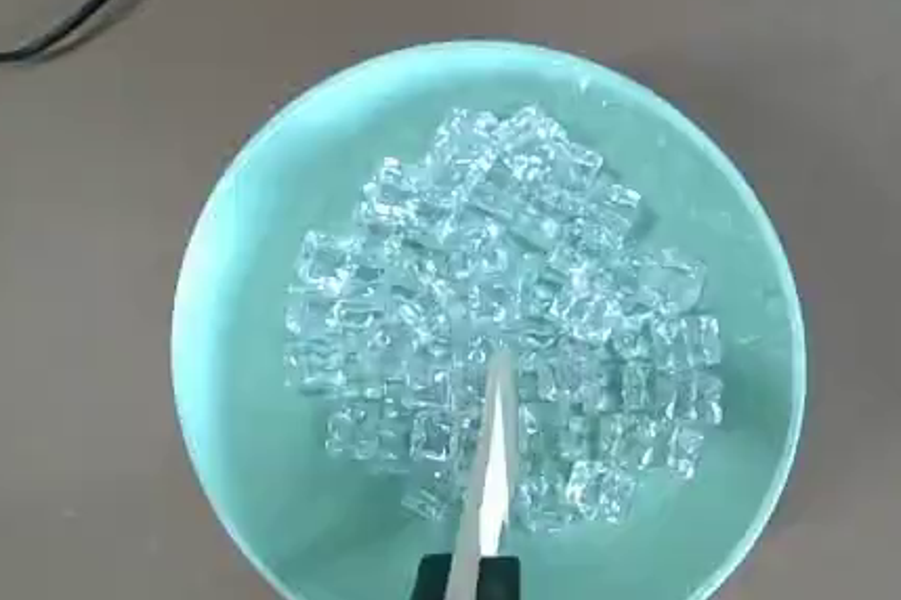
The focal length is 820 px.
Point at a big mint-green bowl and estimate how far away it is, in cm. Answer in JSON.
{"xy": [267, 494], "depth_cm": 28.1}
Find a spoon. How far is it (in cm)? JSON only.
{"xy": [490, 458], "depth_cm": 17.0}
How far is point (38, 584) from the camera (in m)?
0.396
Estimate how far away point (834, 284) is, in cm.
32.4
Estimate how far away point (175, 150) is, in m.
0.360
